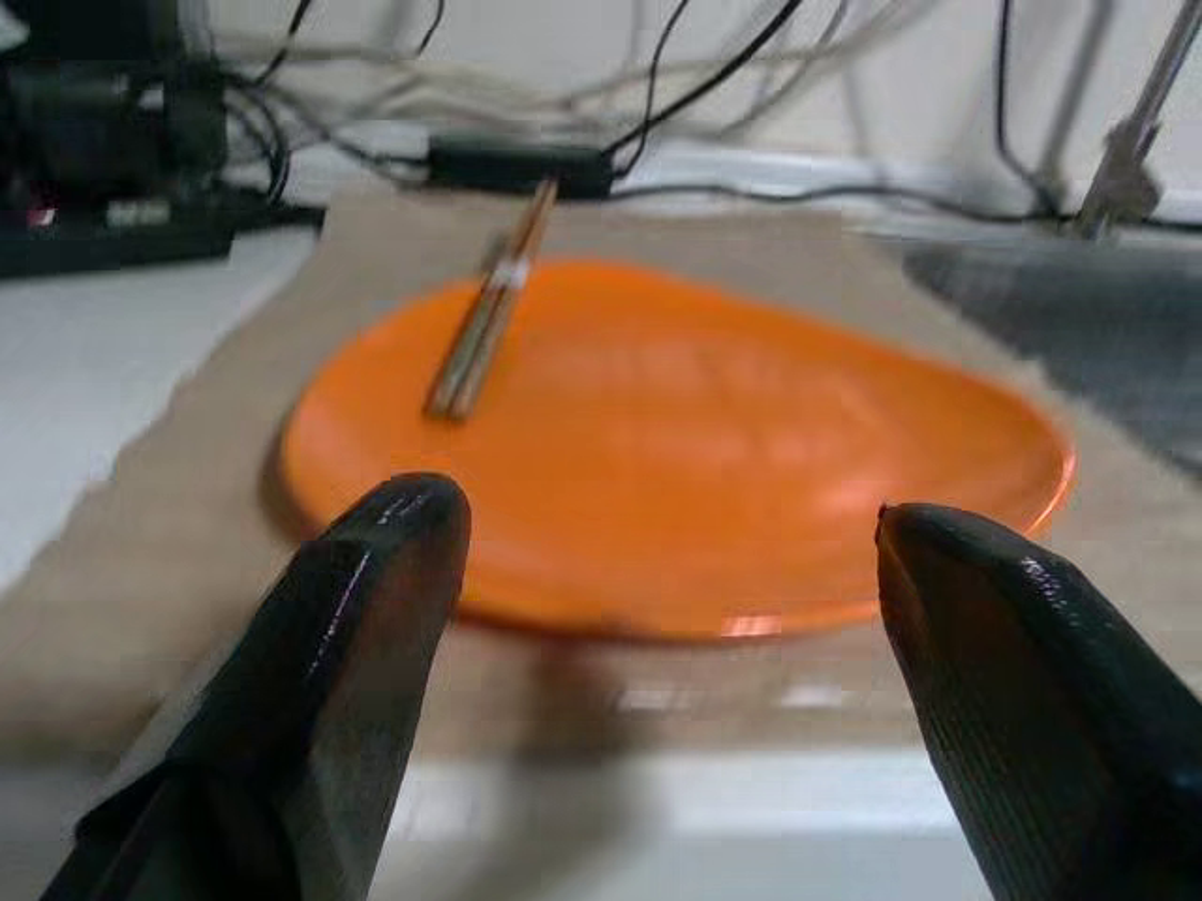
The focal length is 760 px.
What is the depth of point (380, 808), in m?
0.08
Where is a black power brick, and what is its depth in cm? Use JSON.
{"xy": [464, 160], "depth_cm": 54.2}
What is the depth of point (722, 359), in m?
0.31
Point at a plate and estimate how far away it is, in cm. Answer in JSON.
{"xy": [678, 458], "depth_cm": 23.7}
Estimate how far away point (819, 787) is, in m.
0.15
